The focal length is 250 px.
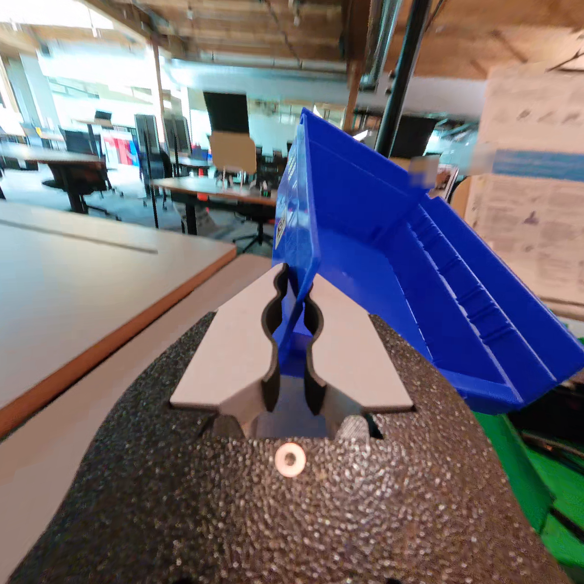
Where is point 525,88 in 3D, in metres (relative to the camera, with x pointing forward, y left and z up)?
(0.475, -0.453, 0.394)

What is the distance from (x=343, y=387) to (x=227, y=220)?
4138mm

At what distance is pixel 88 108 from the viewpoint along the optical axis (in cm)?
492.0

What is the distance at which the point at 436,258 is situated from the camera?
29.5 centimetres

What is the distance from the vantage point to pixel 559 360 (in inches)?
6.89

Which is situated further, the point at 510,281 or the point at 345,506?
the point at 510,281

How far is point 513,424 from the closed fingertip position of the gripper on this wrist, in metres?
0.377

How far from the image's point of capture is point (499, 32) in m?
4.303

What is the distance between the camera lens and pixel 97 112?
13.243 ft

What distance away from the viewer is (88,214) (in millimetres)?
3216

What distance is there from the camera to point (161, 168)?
3.824m

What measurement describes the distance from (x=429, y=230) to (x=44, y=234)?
0.913 meters

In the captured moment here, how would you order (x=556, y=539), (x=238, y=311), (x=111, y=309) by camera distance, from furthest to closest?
1. (x=111, y=309)
2. (x=556, y=539)
3. (x=238, y=311)

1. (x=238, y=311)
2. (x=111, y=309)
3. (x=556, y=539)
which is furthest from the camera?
(x=111, y=309)

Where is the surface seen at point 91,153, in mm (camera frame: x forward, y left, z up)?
(2993, 2450, 1696)

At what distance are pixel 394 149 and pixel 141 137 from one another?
2357mm

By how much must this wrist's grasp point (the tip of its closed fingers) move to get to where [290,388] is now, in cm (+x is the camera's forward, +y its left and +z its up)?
(18.9, 0.2, -14.9)

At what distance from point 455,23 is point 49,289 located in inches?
239.04

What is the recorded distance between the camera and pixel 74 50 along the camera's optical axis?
4.949 m

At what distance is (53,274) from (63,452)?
0.400 metres

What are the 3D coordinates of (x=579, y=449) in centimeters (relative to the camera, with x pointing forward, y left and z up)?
(30.7, -36.1, -19.7)

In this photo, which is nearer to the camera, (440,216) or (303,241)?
(303,241)

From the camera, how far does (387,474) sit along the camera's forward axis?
48mm

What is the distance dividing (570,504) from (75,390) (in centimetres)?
56.2

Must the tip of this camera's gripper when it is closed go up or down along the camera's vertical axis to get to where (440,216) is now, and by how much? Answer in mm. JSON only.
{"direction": "up", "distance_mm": 82}

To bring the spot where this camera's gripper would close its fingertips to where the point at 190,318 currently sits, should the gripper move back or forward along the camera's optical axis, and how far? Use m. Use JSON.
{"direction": "forward", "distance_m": 0.301}

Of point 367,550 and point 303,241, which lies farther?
point 303,241
